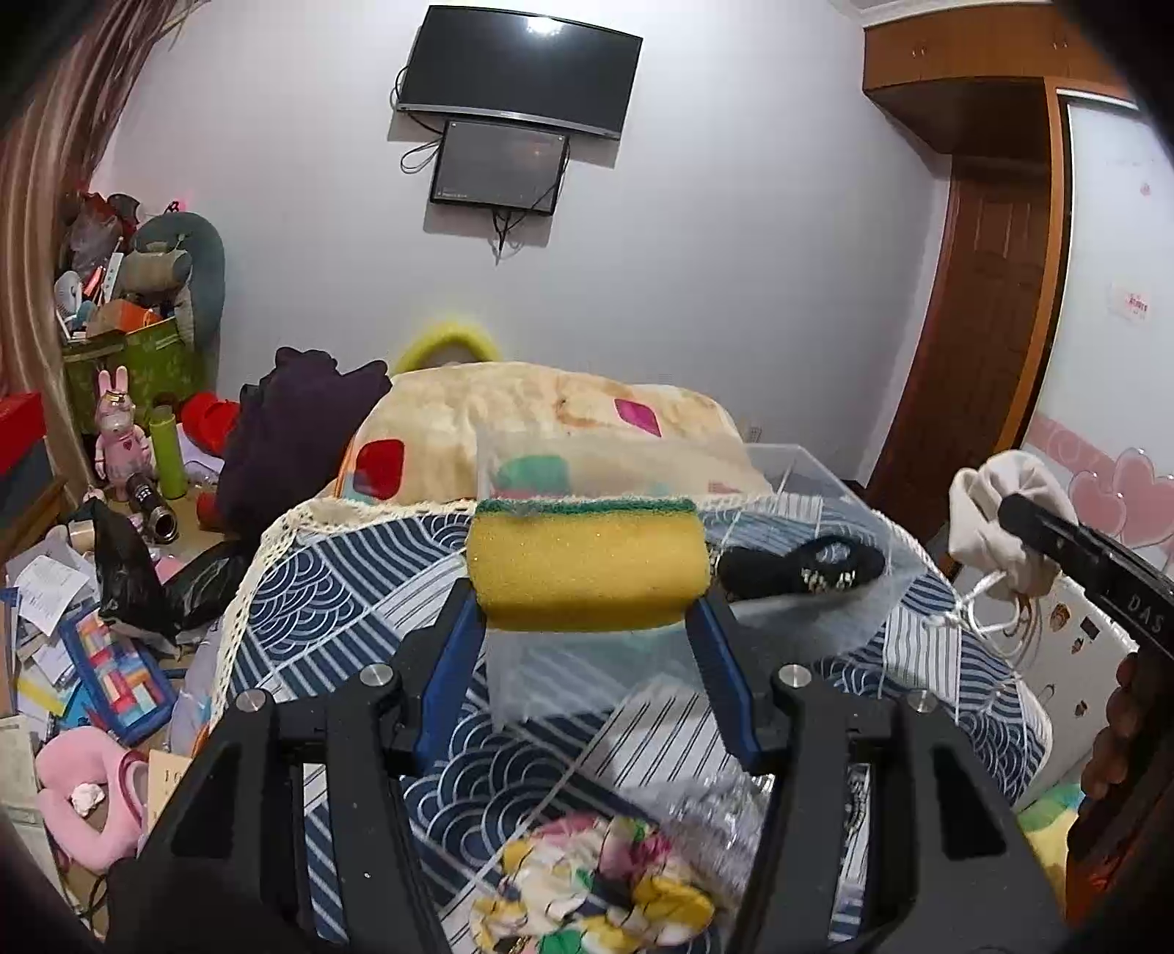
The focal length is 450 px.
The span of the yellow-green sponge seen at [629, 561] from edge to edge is 1.4 inches.
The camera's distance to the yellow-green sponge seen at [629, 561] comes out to 4.4 inches.
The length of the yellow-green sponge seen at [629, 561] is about 2.4 inches.
